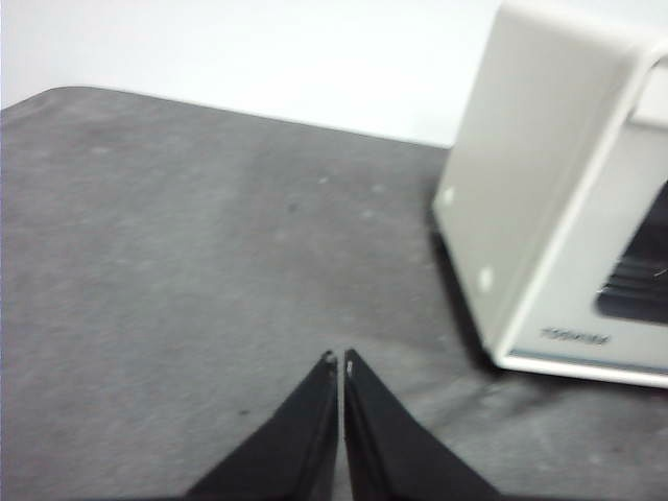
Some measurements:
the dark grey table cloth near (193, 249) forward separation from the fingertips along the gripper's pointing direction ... 241 mm
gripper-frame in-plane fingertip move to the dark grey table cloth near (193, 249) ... left 116 mm and down 57 mm
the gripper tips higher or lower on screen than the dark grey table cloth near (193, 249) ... lower
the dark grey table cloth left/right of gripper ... left
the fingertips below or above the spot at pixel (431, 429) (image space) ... above
